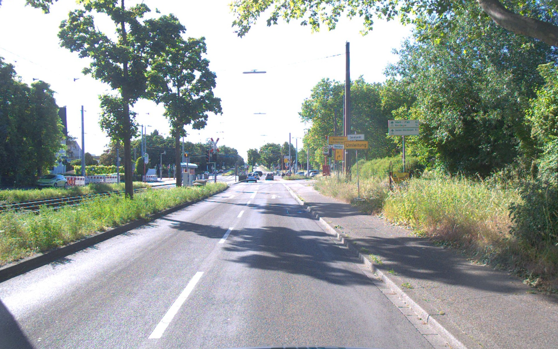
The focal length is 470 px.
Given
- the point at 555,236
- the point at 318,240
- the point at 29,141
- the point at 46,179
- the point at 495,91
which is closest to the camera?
the point at 555,236

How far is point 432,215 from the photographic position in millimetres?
10905

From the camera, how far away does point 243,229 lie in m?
13.0

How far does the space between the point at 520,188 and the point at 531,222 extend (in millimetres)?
841

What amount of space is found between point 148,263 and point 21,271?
1.91 meters

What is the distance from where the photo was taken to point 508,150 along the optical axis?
859 inches

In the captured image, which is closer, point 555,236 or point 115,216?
point 555,236

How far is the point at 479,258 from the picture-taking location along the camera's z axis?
24.9 feet

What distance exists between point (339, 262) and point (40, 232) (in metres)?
5.61

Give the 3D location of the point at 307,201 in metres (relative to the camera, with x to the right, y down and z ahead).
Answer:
(1.21, 1.44, 23.80)

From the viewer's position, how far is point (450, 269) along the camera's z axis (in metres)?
7.10

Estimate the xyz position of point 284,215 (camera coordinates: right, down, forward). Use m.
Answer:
(0.05, 1.54, 17.43)

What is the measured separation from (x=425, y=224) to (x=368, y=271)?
4041 mm

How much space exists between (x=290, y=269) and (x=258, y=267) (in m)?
0.55

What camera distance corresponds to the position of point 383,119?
77.9m

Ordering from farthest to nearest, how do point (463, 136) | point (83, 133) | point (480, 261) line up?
point (83, 133) → point (463, 136) → point (480, 261)

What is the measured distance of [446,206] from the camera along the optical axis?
421 inches

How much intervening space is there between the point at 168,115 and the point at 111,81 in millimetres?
9743

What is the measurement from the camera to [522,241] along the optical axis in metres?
6.79

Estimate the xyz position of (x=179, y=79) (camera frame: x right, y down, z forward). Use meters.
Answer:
(-6.24, -5.24, 28.04)

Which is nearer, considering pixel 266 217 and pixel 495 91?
pixel 266 217

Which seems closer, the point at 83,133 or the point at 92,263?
the point at 92,263

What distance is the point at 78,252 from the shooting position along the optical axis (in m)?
9.19
